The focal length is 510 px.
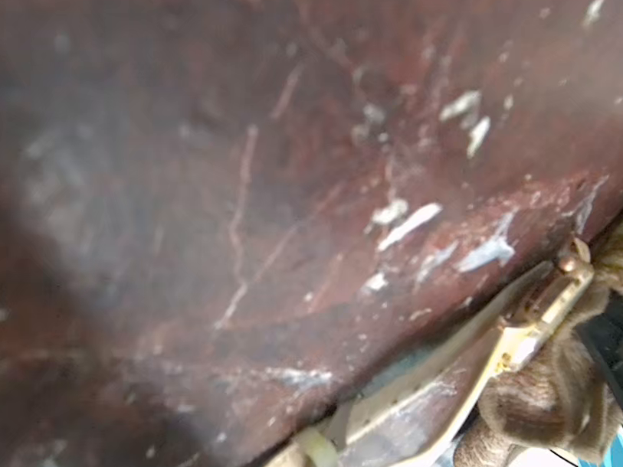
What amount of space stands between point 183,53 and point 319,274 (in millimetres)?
40

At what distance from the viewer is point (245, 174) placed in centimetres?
5.0

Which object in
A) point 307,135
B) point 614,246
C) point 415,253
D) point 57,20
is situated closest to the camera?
point 57,20

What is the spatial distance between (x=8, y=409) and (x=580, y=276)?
0.138 metres

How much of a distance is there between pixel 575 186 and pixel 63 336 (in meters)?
0.115

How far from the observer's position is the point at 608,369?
0.169 m

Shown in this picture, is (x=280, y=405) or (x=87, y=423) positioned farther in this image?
(x=280, y=405)

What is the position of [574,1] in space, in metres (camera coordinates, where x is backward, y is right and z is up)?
(-0.074, 0.032, 0.028)

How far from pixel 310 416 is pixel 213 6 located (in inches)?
3.29

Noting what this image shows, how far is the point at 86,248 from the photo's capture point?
41mm

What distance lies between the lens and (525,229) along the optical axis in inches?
4.68

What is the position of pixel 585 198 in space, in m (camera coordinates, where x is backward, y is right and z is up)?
(-0.136, 0.063, 0.007)

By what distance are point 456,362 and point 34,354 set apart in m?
0.102

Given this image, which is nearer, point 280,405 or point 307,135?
point 307,135

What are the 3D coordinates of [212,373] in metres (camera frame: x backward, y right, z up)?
(-0.068, -0.014, -0.018)

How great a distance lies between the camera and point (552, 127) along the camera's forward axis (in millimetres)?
95

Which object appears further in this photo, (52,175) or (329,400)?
(329,400)

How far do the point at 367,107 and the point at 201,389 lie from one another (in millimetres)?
40

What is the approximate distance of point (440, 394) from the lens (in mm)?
128

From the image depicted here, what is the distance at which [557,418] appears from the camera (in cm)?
18.1

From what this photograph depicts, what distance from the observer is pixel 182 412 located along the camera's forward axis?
6.8 centimetres

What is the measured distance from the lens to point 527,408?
0.188m

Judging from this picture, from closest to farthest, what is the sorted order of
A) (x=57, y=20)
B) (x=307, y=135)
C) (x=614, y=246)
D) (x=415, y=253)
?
(x=57, y=20) < (x=307, y=135) < (x=415, y=253) < (x=614, y=246)
